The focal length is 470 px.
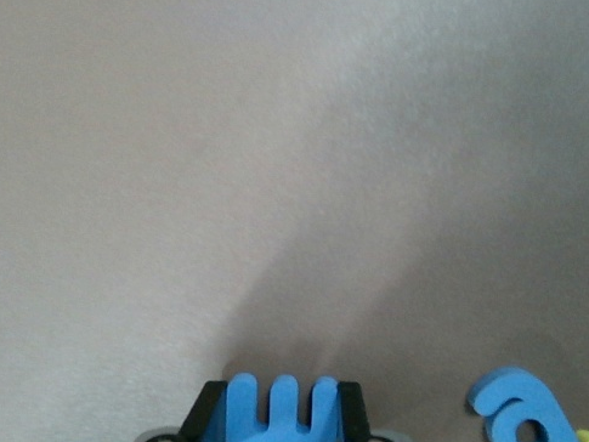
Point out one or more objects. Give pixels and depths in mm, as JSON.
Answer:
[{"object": "blue lowercase letter", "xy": [281, 414], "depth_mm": 148}]

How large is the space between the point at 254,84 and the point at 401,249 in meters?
0.074

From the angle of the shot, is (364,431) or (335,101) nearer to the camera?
(364,431)

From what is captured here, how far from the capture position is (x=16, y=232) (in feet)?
0.556

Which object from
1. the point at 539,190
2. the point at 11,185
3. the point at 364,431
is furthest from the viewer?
the point at 11,185

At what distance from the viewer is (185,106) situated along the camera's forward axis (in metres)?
0.164

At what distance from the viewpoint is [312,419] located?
0.148 meters

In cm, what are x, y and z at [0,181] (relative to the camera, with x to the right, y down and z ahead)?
(-10.5, -1.4, 17.1)

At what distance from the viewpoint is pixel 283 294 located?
0.157 m

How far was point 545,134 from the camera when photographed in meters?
0.149

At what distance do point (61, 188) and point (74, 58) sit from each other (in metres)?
0.046

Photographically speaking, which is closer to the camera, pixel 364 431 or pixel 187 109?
pixel 364 431

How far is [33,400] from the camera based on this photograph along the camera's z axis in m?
0.166

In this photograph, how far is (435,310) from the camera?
0.151 m

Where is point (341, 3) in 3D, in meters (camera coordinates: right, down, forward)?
(0.016, -0.072, 0.159)

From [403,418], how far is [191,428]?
6.9cm

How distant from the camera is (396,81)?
0.510 ft

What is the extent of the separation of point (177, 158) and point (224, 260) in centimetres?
3.8
